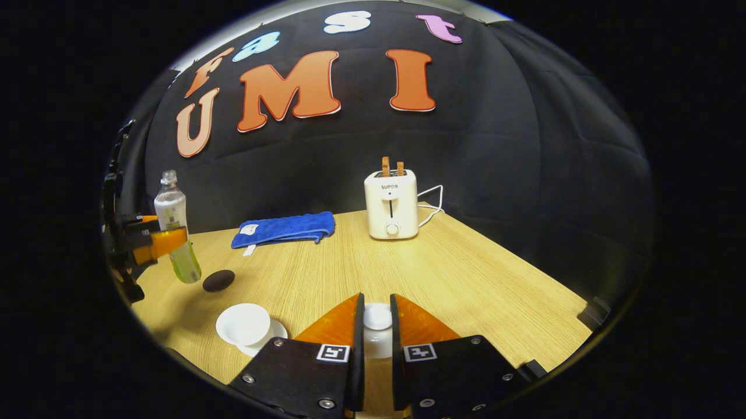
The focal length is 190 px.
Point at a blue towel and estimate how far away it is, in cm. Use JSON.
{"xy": [312, 226], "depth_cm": 56.3}
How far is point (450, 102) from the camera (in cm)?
53.6
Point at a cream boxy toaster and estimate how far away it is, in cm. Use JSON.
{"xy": [389, 190], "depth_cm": 42.3}
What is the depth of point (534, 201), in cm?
45.2
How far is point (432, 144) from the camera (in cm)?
62.7
